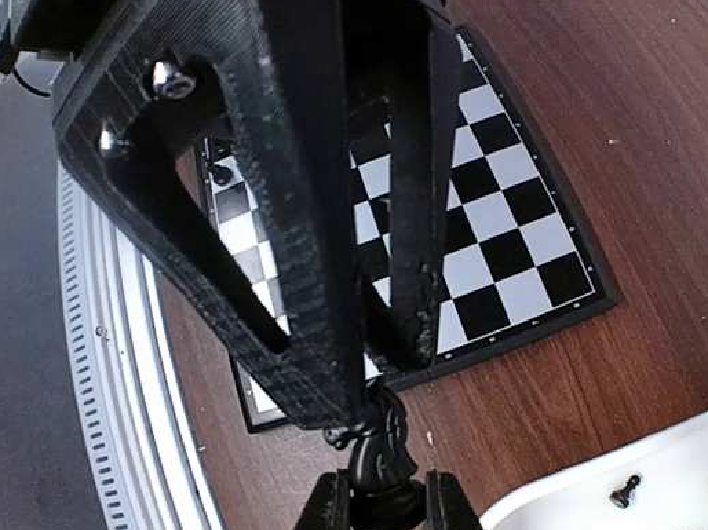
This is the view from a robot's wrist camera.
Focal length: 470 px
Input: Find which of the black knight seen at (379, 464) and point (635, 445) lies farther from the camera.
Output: Point (635, 445).
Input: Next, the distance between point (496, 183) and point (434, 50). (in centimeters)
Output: 25.6 centimeters.
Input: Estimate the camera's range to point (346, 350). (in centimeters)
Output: 7.3 centimeters.
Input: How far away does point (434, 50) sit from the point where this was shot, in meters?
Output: 0.091 meters.
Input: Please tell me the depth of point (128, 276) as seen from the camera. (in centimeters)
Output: 41.5 centimeters.
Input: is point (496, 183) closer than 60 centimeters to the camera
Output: Yes.
